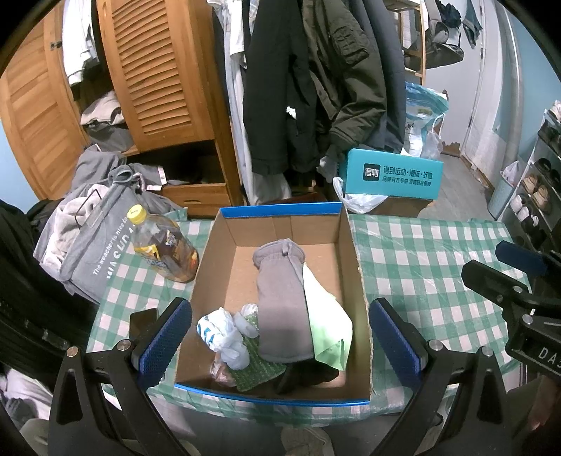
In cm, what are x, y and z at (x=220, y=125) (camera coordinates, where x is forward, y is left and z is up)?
(69.2, 21.8, 40.9)

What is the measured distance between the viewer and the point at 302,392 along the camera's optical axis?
260mm

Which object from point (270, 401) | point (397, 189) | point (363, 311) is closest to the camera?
point (270, 401)

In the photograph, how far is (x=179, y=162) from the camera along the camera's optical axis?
0.99 metres

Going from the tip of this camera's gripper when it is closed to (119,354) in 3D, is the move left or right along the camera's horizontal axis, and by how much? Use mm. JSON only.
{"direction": "left", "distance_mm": 59}

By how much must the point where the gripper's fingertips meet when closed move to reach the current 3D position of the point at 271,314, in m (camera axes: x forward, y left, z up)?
(0.162, 0.011, -0.076)

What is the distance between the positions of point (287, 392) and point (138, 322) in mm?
324

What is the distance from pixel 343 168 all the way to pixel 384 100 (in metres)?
0.25

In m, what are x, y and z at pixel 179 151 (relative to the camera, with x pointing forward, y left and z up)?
(0.965, 0.518, 0.439)

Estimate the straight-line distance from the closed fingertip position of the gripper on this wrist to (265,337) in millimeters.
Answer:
176

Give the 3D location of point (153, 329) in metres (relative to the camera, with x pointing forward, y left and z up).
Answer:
(0.073, 0.053, -0.039)

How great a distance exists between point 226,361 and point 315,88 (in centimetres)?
67.1

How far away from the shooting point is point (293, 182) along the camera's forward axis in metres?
0.96

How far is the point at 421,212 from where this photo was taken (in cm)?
97.9

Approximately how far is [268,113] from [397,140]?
39.2 centimetres

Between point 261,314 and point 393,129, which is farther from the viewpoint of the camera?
point 393,129

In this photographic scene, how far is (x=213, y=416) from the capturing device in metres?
0.26

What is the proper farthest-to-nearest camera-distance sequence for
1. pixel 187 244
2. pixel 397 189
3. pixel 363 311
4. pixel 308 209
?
1. pixel 397 189
2. pixel 187 244
3. pixel 308 209
4. pixel 363 311

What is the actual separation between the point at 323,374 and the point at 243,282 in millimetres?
227

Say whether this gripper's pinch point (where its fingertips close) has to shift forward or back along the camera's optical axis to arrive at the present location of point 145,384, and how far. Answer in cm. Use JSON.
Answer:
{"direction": "back", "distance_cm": 7.7}

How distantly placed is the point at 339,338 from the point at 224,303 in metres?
0.22

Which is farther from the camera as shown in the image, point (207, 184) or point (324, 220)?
point (207, 184)

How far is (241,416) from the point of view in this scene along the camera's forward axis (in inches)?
9.55

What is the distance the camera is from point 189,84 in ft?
1.71

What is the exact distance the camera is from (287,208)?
370 mm

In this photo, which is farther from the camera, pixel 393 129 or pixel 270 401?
pixel 393 129

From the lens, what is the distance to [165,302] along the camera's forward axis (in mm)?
394
